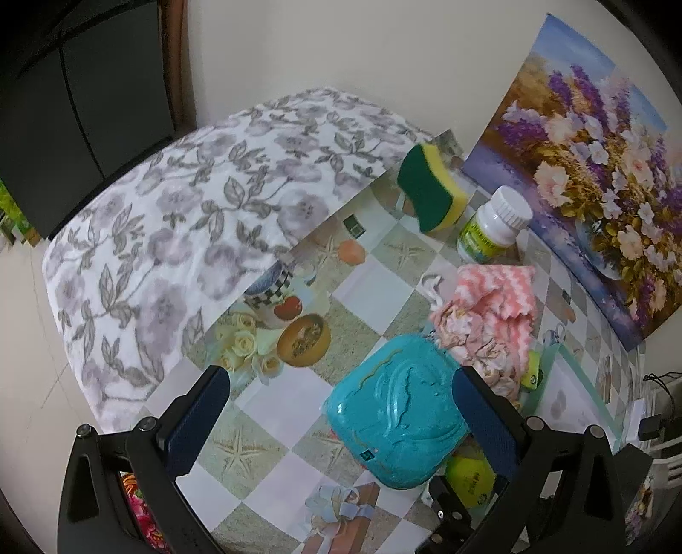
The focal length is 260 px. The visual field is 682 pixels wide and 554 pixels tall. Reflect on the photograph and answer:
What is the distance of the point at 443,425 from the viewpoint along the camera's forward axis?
0.132m

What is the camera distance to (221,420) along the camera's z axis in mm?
188

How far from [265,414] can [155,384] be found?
11.0 centimetres

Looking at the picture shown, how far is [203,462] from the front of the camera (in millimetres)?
167

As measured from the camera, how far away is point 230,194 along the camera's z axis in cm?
29.4

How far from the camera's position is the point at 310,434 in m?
0.198

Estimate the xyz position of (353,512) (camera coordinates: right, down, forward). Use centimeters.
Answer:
(1.2, 19.1, 16.7)

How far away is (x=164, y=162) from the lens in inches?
12.13

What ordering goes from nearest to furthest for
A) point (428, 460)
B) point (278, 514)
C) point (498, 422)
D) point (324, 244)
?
point (498, 422) < point (428, 460) < point (278, 514) < point (324, 244)

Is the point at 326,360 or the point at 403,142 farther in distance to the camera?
the point at 403,142

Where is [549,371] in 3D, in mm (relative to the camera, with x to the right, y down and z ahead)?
(245, 92, 223)

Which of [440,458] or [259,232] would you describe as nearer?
[440,458]

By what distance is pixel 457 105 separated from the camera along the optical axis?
39.3 cm

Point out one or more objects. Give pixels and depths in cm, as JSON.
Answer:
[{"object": "grey flower cloth", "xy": [179, 222], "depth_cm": 26.5}, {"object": "white bottle", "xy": [494, 226], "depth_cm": 24.8}, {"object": "teal pouch", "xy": [394, 411], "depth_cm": 13.2}]

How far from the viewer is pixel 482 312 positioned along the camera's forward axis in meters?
0.217

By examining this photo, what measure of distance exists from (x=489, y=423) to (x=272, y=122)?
0.501 meters

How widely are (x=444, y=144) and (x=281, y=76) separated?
1.785 ft

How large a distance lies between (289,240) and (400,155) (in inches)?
10.37
